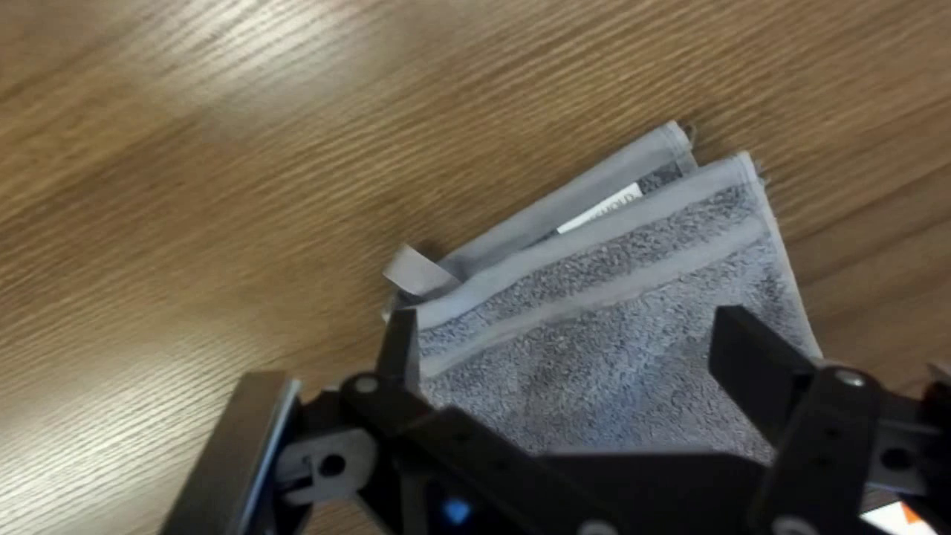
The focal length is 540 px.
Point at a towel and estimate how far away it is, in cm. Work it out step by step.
Position in the image: (566, 325)
Edges: (432, 290), (802, 305)
Span in the image = sqrt((802 - 432)^2 + (305 - 290)^2) = 370 px
Real span: about 16.4 cm
Distance = focal length * real span / span in the image = 540 * 16.4 / 370 = 23.9 cm
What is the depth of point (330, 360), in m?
0.29
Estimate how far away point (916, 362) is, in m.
0.28
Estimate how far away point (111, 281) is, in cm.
27.6
